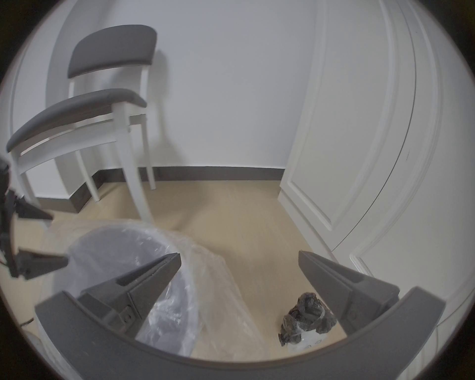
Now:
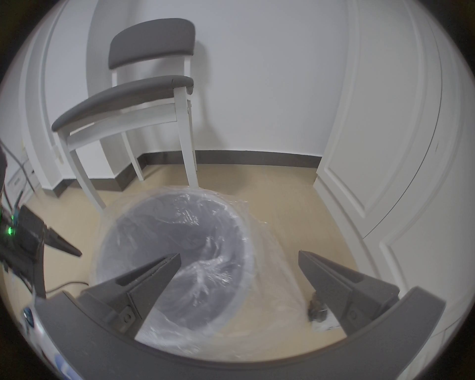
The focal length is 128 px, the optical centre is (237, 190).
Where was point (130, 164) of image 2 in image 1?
[84, 183]
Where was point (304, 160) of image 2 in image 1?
[267, 173]
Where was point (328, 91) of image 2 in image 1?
[290, 104]
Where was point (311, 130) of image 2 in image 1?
[273, 143]
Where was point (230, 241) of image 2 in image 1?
[177, 285]
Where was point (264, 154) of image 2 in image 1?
[226, 168]
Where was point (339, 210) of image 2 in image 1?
[305, 223]
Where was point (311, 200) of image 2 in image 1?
[276, 214]
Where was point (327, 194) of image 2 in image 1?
[292, 207]
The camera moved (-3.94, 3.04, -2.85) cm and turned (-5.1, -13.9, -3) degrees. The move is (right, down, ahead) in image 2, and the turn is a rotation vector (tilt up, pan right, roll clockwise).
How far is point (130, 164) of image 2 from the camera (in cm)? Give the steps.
Same point in image 1: (84, 183)
Lens distortion: too large to triangulate
Depth ≈ 61.0 cm
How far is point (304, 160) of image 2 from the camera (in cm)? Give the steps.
Same point in image 1: (267, 173)
Lens distortion: too large to triangulate
Depth ≈ 79.1 cm
